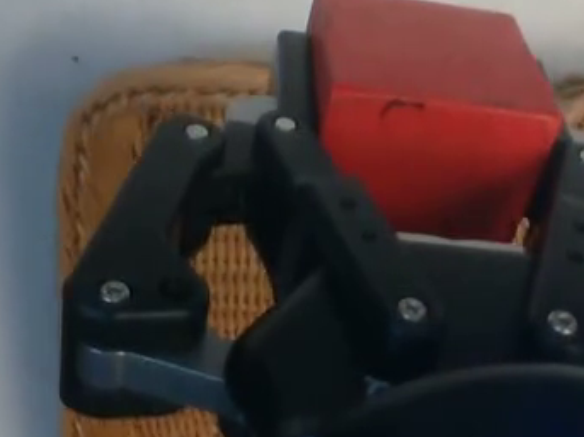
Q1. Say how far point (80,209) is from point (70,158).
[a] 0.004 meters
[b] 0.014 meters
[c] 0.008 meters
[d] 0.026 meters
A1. d

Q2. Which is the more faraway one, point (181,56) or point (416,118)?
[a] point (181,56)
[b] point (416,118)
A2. a

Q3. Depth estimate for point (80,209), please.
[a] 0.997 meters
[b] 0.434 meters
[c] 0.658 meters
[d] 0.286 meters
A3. b

